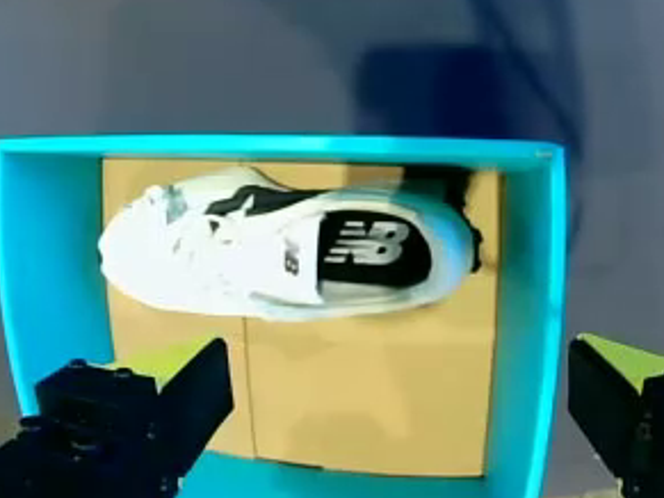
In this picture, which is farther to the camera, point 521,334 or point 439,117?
point 439,117

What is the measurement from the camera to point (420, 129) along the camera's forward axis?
0.368 metres

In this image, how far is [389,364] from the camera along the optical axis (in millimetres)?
399

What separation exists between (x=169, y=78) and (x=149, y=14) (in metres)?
0.070

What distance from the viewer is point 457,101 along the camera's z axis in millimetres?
359

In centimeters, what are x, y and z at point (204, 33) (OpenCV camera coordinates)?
(-11.8, -18.4, 38.6)

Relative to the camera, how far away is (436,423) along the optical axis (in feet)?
1.310

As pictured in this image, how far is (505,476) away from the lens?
32.2 centimetres

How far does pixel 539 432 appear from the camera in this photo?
0.826 ft

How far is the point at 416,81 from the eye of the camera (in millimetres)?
362

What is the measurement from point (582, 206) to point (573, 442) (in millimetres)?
222

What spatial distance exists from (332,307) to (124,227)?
0.567ft

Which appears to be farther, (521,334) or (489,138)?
(489,138)

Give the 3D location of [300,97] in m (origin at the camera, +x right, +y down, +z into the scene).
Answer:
(-0.028, -0.122, 0.380)

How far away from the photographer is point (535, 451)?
0.833 feet

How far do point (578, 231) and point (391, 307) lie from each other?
0.599 ft

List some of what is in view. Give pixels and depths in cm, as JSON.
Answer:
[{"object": "boxed shoe", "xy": [279, 245], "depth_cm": 29.1}]

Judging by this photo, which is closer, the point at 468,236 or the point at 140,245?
the point at 468,236
